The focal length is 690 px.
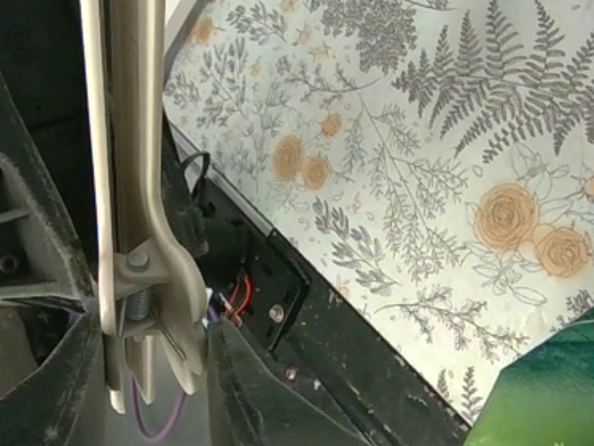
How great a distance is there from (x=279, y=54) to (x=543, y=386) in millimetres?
441

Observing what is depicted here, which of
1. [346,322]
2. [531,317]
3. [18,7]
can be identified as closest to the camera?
[18,7]

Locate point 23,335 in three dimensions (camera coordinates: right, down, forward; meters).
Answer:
(-0.354, 0.146, 0.843)

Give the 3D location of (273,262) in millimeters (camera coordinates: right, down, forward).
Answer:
(-22, 33, 581)

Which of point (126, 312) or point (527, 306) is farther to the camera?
point (527, 306)

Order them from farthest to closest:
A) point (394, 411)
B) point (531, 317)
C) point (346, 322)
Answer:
point (346, 322) > point (394, 411) > point (531, 317)

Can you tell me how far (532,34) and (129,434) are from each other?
0.563 m

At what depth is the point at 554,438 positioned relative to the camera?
0.775 ft

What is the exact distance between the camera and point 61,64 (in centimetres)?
22.1

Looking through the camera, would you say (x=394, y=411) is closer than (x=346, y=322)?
Yes

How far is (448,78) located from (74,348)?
407 mm

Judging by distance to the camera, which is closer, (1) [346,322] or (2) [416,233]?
(2) [416,233]

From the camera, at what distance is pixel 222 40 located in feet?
2.298

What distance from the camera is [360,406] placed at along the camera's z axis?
49.7 centimetres

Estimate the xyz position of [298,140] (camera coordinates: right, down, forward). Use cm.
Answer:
(-0.2, -6.8, 58.8)

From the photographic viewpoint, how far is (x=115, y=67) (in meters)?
0.137

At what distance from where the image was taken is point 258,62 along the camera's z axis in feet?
2.119

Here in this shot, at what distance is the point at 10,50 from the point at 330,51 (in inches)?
15.09

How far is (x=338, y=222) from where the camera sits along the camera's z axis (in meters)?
0.540

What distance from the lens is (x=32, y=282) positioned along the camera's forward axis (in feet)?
0.645

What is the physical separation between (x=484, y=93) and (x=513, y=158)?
0.049 metres

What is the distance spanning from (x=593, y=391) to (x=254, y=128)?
445mm

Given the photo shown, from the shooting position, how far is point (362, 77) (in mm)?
540
